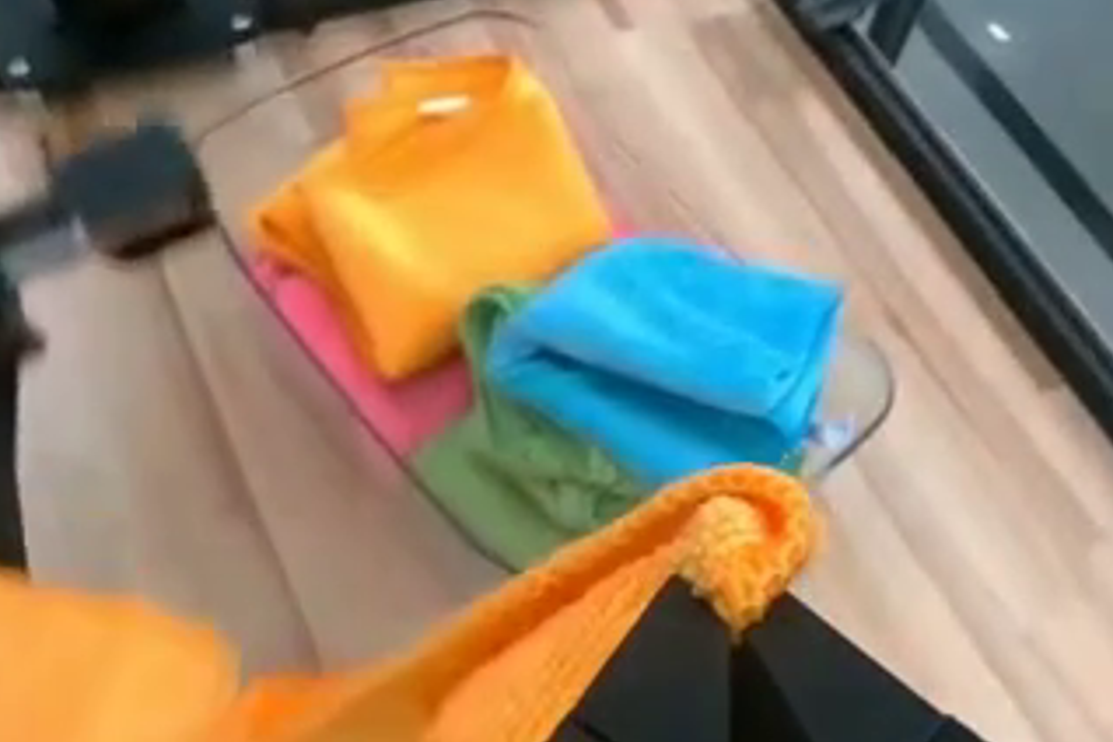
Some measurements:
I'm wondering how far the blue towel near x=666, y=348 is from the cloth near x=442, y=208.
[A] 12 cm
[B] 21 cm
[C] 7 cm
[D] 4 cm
A
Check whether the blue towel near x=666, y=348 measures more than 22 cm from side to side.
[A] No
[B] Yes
A
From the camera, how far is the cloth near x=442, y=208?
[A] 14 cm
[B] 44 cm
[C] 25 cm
B
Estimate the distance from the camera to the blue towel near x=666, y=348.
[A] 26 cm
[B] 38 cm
B
